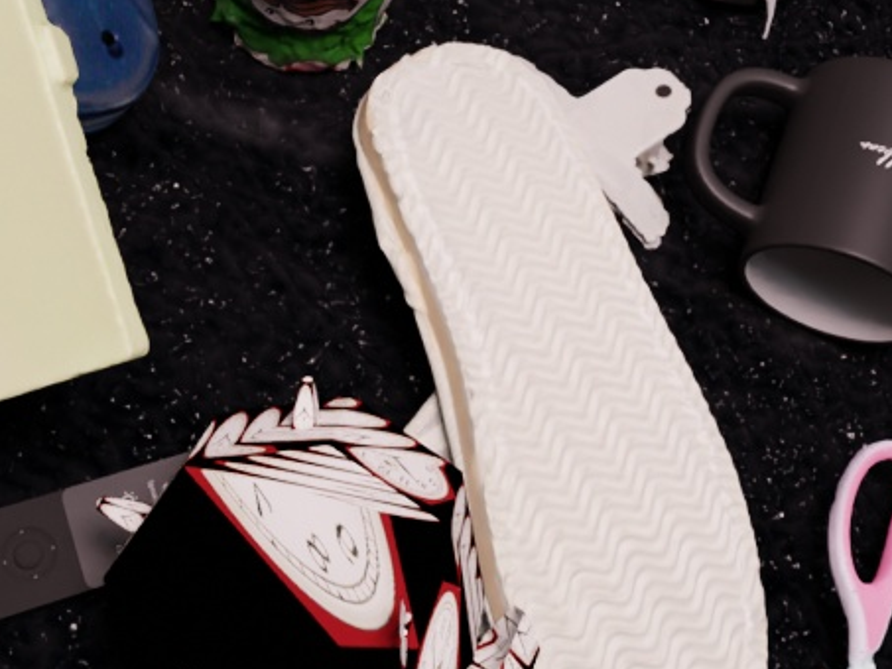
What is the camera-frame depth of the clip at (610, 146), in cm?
70.5
